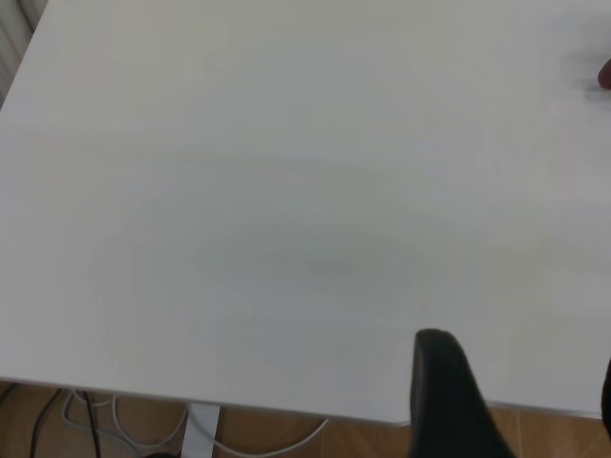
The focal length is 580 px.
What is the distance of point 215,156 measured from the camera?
55.3 cm

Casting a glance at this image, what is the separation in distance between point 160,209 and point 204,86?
0.469 feet

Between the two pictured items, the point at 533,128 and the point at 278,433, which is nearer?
the point at 533,128

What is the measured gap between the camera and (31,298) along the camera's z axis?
488mm

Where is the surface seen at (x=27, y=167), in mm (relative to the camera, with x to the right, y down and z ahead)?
(-261, -63, 541)

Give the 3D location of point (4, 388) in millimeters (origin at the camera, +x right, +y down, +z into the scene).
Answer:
(-639, 318, 1226)

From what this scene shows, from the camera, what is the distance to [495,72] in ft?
1.987

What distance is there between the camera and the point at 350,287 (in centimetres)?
50.0

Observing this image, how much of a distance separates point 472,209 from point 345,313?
0.156 metres

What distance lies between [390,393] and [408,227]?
0.149m

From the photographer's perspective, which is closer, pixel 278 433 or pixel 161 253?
pixel 161 253

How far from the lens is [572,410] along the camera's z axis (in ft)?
1.510

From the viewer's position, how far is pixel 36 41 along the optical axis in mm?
606

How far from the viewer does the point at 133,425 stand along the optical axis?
119.7 cm

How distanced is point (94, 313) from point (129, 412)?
80.8 centimetres

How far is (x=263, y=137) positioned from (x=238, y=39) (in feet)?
0.414

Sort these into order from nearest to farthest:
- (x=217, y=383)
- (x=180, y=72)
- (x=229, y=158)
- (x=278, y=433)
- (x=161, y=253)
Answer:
(x=217, y=383) → (x=161, y=253) → (x=229, y=158) → (x=180, y=72) → (x=278, y=433)

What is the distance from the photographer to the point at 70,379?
1.509 ft

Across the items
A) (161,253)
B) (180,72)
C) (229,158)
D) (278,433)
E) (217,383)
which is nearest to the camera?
(217,383)

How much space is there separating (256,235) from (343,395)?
15.7cm

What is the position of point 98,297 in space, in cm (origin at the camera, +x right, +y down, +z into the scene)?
(-17.7, 5.1, 49.0)

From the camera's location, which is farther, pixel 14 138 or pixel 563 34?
pixel 563 34

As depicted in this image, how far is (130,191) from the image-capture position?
53.4cm
